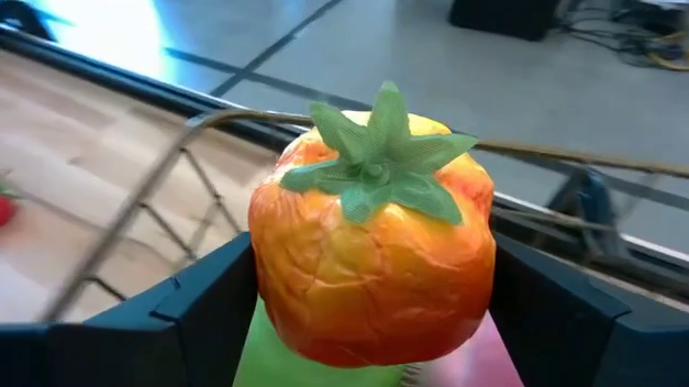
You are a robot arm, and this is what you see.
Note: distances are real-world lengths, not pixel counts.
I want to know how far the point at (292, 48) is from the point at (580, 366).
219.1 cm.

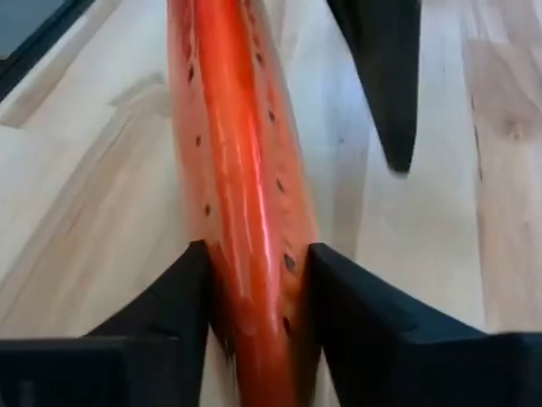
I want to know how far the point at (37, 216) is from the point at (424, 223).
14.8 cm.

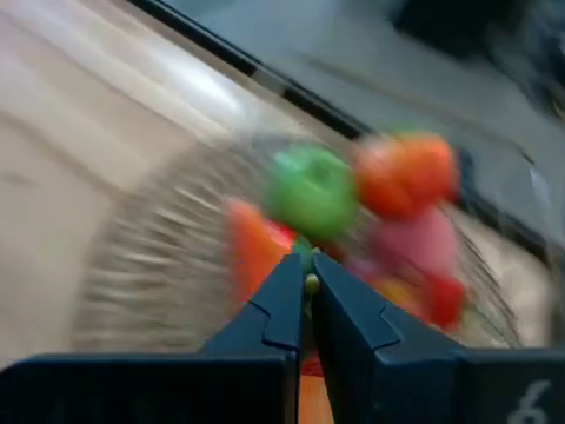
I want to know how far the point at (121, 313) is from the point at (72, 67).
29.5 cm.

